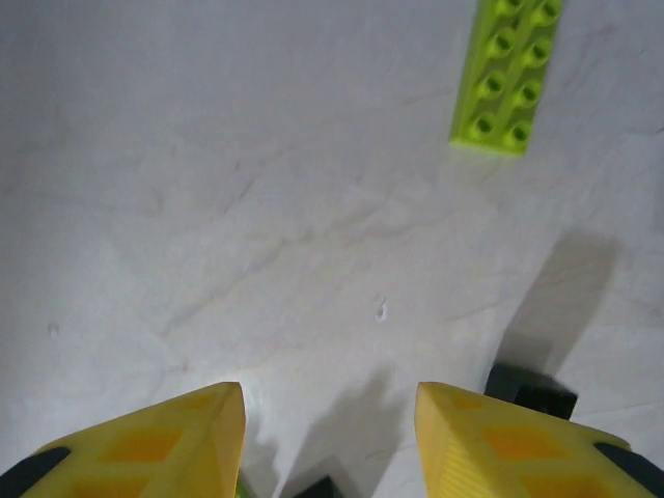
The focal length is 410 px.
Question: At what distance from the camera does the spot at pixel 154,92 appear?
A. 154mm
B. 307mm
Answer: A.

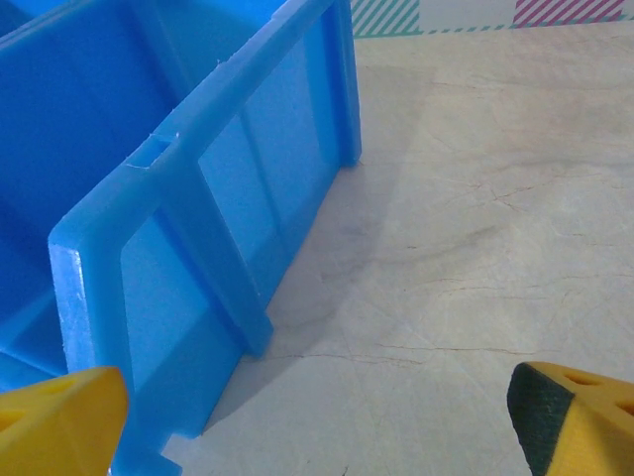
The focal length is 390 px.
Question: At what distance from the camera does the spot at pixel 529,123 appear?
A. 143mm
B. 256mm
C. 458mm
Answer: B.

